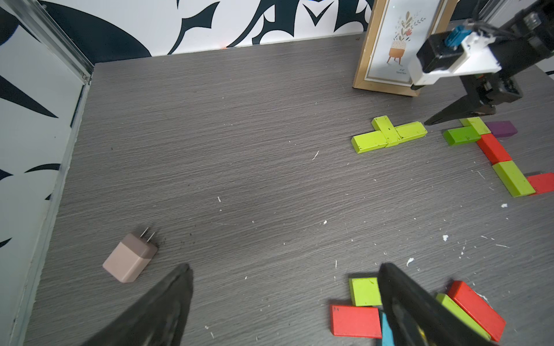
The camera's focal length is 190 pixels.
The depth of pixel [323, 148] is 368 mm.
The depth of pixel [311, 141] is 375 mm.
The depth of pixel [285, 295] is 262 mm.
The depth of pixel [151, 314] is 68 mm.
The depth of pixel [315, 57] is 493 mm.
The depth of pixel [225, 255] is 280 mm.
